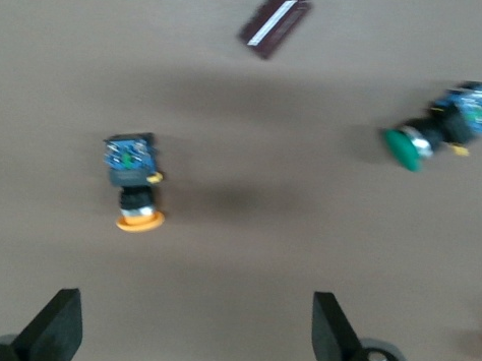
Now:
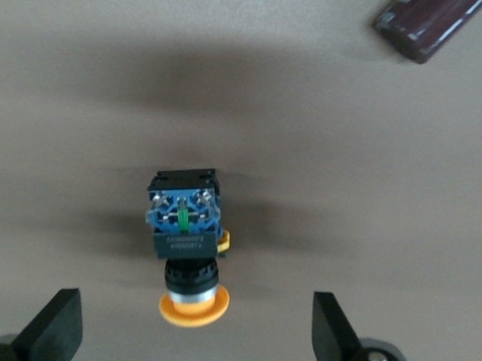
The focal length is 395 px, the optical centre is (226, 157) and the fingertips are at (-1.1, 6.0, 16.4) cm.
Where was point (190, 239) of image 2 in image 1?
[131, 173]
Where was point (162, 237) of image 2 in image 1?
[113, 171]
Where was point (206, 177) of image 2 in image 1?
[143, 135]
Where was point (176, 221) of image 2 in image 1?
[121, 161]
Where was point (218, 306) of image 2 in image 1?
[155, 220]
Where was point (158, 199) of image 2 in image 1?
[109, 147]
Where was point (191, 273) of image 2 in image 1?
[133, 196]
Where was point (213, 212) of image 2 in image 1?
[144, 155]
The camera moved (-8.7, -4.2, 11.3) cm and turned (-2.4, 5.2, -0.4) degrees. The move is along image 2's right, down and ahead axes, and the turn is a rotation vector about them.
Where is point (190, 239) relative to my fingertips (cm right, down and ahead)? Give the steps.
In image 1: (131, 173)
Lens distortion: small
Corrected for the turn = (131, 173) rotated by (2.4, -5.2, 0.4) degrees = (92, 156)
Disparity in x = 92 - 190 = -98 px
Pixels from centre = 92 - 226 = -134 px
Depth = (focal length * move right - pixels from centre * move ahead) / disparity = (395 * (-8.7) - (-134) * 11.3) / (-98) = (-3436.5 - (-1514.2)) / (-98) = -1922.3 / (-98) = 19.6 cm
Right of the camera = (x - centre x) * depth / focal length = (190 - 226) * 19.6 / 395 = -1.8 cm
Down from the camera = (y - centre y) * depth / focal length = (239 - 157) * 19.6 / 395 = 4.1 cm
Offset = (right, down, depth) - fingertips = (-1.8, 4.1, 19.6) - (-1.1, 6.0, 16.4) = (-0.7, -1.9, 3.2) cm
Between the fingers? no
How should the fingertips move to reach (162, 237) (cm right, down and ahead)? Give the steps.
In image 1: (113, 171)
Lens distortion: small
Corrected for the turn = (113, 171) rotated by (2.4, -5.2, 0.4) degrees = (73, 154)
Disparity in x = 73 - 162 = -89 px
Pixels from centre = 73 - 226 = -153 px
Depth = (focal length * move right - pixels from centre * move ahead) / disparity = (395 * (-8.7) - (-153) * 11.3) / (-89) = (-3436.5 - (-1728.9)) / (-89) = -1707.6 / (-89) = 19.2 cm
Right of the camera = (x - centre x) * depth / focal length = (162 - 226) * 19.2 / 395 = -3.1 cm
Down from the camera = (y - centre y) * depth / focal length = (237 - 157) * 19.2 / 395 = 3.9 cm
Offset = (right, down, depth) - fingertips = (-3.1, 3.9, 19.2) - (-1.1, 6.0, 16.4) = (-2.0, -2.1, 2.8) cm
Between the fingers? no
